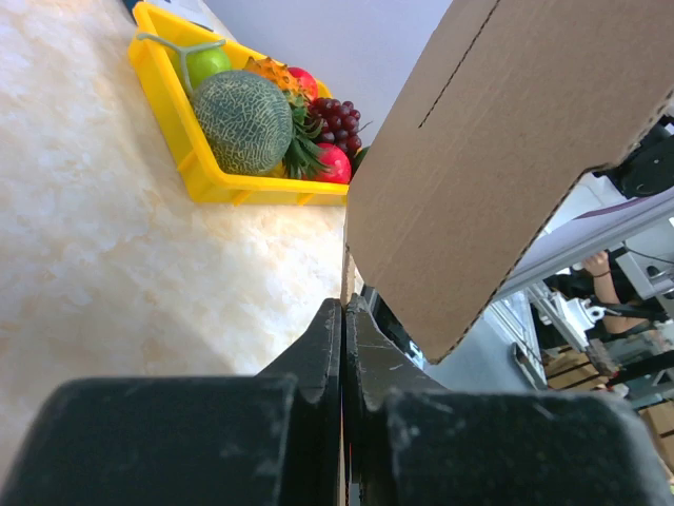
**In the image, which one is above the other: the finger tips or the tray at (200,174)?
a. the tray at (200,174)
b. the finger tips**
a

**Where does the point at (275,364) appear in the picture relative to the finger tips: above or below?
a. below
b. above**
a

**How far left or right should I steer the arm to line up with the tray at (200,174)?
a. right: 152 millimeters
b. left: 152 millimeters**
b

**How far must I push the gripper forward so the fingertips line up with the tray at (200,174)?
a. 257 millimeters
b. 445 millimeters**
a

